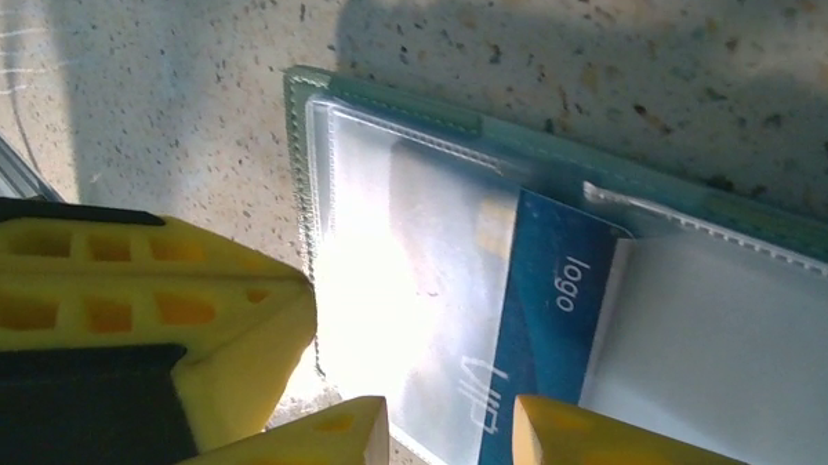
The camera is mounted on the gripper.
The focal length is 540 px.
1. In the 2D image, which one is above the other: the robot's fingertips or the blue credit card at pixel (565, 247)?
the blue credit card at pixel (565, 247)
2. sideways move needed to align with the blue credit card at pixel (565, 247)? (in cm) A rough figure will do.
right by 2 cm
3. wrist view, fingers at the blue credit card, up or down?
up
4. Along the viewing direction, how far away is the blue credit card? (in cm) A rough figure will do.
9 cm
